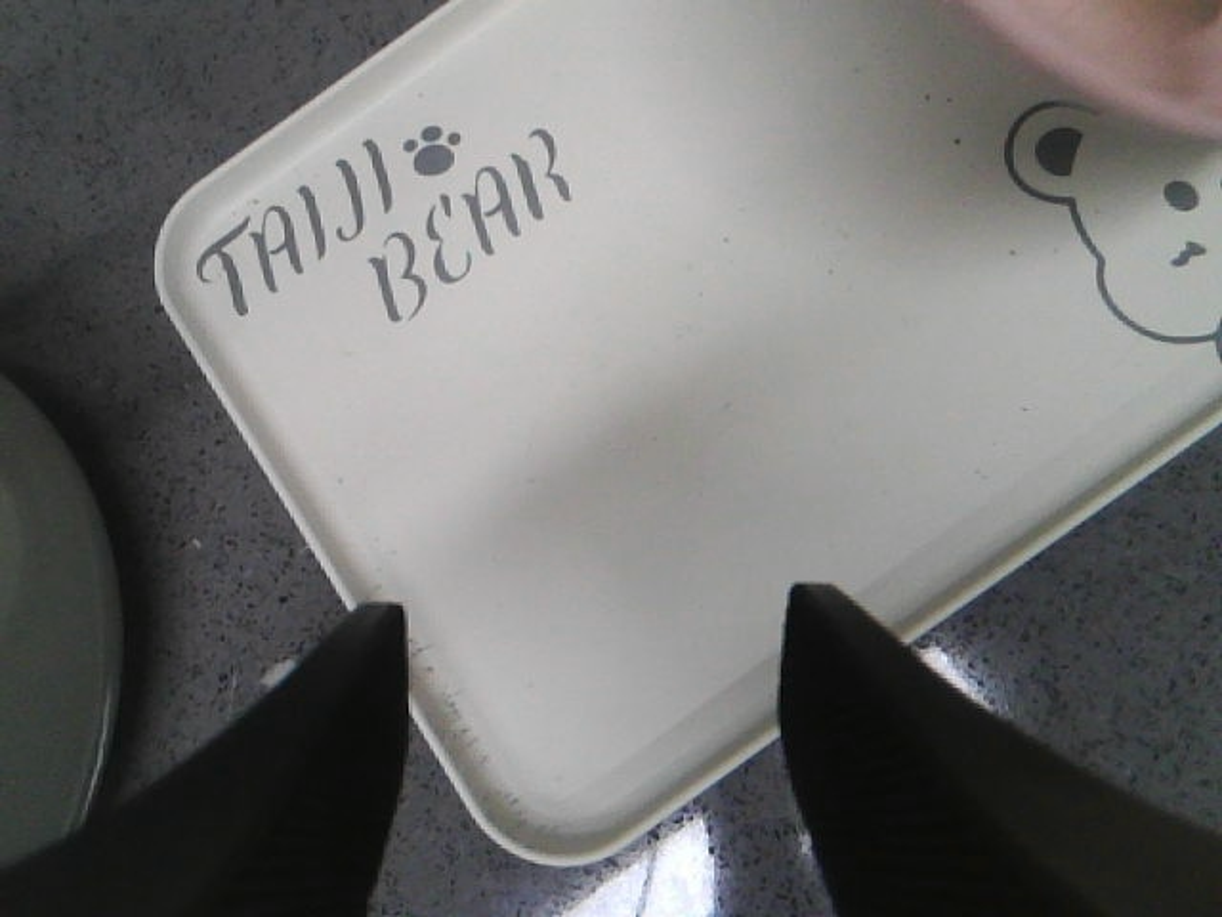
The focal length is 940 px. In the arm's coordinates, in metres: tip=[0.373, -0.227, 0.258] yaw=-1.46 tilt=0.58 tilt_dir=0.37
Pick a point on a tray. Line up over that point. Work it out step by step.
Tray: at (617, 319)
Spot straight below the gripper: (669, 618)
Error right in the image ≈ -0.017 m
Error up in the image ≈ 0.097 m
Image right, in the arm's axes = (cos(yaw), sin(yaw)) = (cos(-1.46), sin(-1.46)) = (0.111, -0.994)
Image up, in the arm's axes = (-sin(yaw), cos(yaw)) = (0.994, 0.111)
Move = error right · image right + error up · image up = -0.017 · (0.111, -0.994) + 0.097 · (0.994, 0.111) = (0.095, 0.028) m
Goal = tip + move = (0.373, -0.227) + (0.095, 0.028) = (0.468, -0.199) m
Distance to move = √(0.095² + 0.028²) = 0.099 m
Lined up before moving (within 0.02 m)? 0.099 ≥ 0.02, so no
